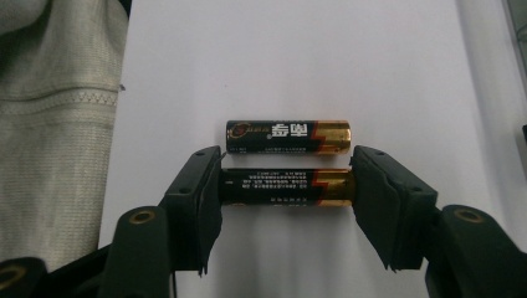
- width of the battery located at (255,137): 0.013 metres
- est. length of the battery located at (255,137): 0.049 metres
